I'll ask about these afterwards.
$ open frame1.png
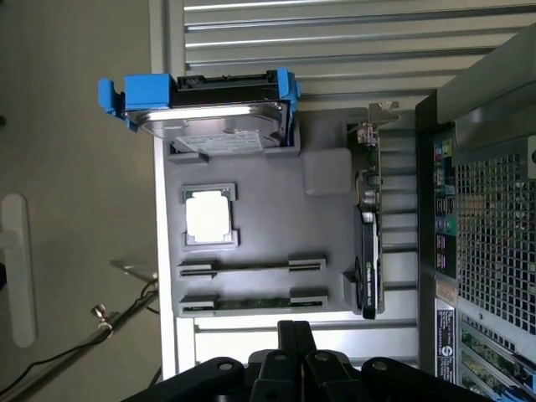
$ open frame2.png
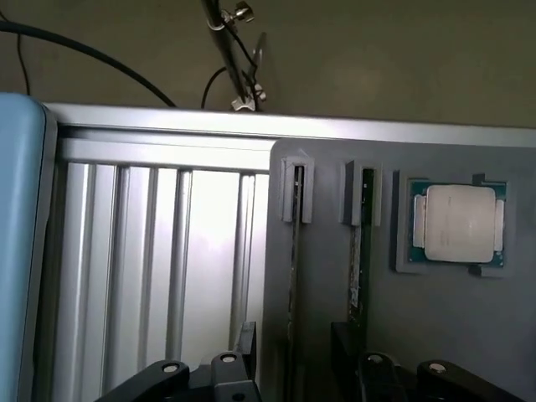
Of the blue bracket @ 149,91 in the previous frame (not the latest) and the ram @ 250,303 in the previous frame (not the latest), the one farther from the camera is the ram.
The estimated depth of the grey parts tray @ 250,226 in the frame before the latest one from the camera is 34.0 centimetres.
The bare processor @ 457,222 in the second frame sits 17.9 centimetres from the camera.
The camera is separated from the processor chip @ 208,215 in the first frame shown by 32.8 centimetres.
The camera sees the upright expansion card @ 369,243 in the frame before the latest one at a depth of 26.0 centimetres.
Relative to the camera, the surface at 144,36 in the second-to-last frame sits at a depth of 120.4 centimetres.
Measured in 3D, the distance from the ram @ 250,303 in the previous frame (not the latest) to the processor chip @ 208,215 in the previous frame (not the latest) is 9.8 centimetres.
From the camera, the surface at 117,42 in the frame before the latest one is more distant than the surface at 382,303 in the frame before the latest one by 93.7 centimetres.
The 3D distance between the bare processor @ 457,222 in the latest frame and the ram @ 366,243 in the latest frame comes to 5.4 centimetres.
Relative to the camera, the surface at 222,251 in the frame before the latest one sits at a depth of 34.1 centimetres.
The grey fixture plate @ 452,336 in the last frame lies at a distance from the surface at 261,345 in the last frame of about 11.3 centimetres.
